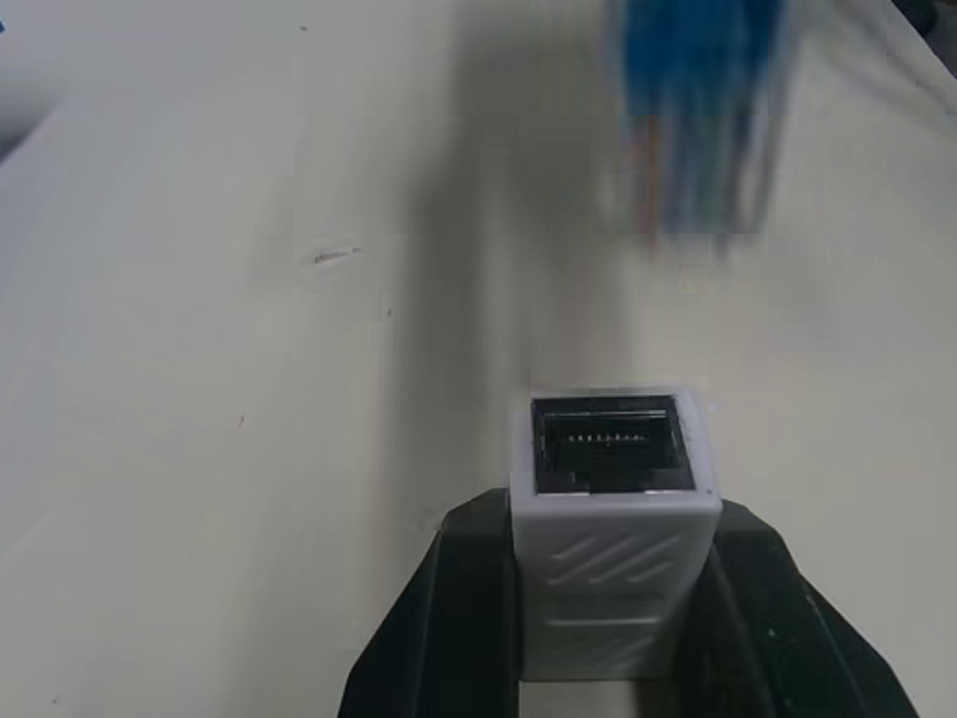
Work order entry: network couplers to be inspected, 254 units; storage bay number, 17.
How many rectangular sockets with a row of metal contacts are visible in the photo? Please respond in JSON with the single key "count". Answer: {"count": 1}
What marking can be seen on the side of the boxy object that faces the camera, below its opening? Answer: It has raised diagonal ridges.
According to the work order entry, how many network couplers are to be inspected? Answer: The work order states that 254 units are to be inspected.
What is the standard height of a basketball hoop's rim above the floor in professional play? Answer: The rim of a professional basketball hoop stands 10 feet, or about 3.05 metres, above the floor.
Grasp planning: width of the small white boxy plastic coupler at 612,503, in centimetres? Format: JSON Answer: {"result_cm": 2.0}
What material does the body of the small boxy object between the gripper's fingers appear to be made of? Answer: It appears to be made of plastic.
